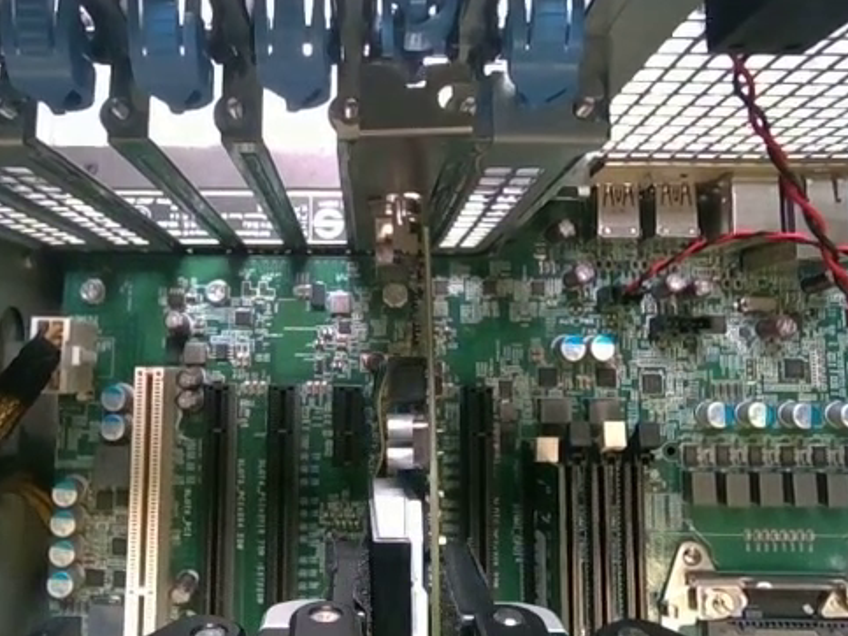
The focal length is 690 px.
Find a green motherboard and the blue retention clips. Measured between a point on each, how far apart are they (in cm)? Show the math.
Green motherboard: pixel (295, 327), depth: about 22.6 cm
Blue retention clips: pixel (295, 44), depth: about 10.8 cm
Difference in the image plane: about 5.0 cm
Depth difference = 22.6 - 10.8 = 11.8 cm
Total distance = sqrt(difference in the image plane^2 + depth difference^2) = sqrt(5.0^2 + 11.8^2) = 12.8 cm
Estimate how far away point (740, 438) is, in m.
0.22
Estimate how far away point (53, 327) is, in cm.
20.4
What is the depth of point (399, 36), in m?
0.12
